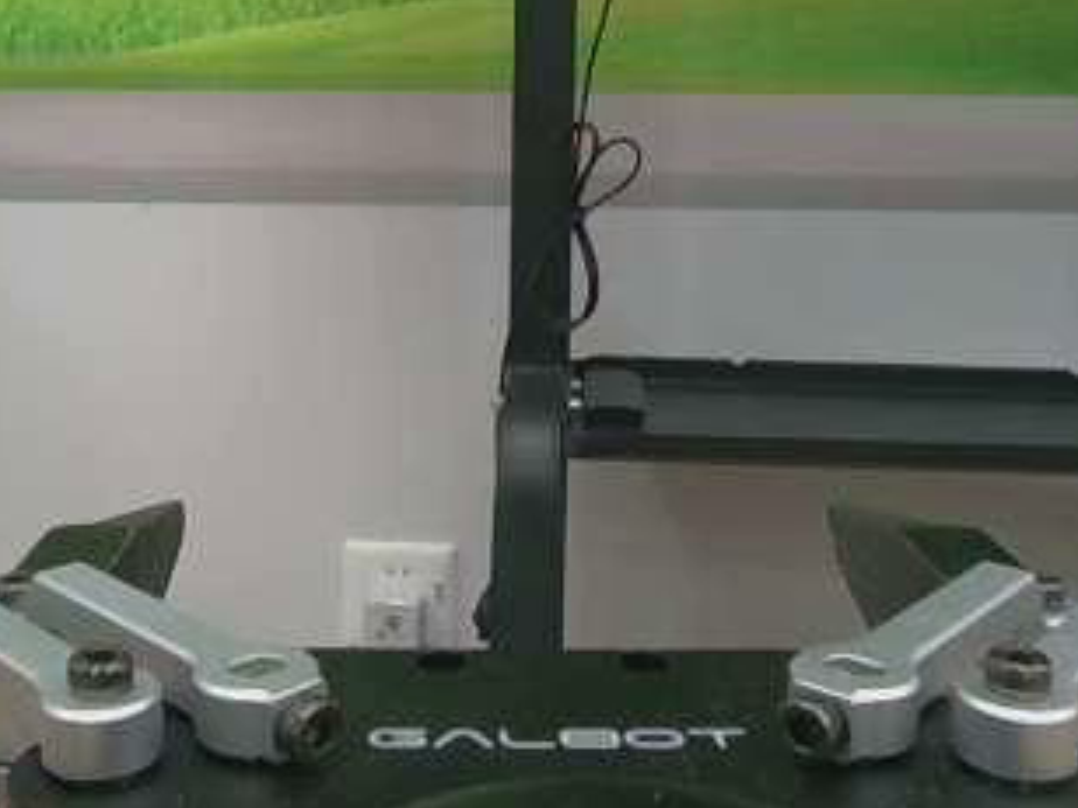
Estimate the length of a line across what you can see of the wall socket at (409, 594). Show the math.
True span ≈ 8.8 cm
Opposite edges: (344, 594), (460, 594)
Span in pixels = 460 − 344 = 116 px
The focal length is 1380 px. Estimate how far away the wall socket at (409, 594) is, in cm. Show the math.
Distance from the camera = focal length × true span ÷ span in pixels = 1380 × 8.8 ÷ 116 = 104.7 cm
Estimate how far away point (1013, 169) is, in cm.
99.9
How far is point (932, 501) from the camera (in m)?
1.00
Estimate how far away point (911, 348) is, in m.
1.01
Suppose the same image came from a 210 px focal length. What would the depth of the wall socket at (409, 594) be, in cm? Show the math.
Distance from the camera = focal length × true span ÷ span in pixels = 210 × 8.8 ÷ 116 = 15.9 cm
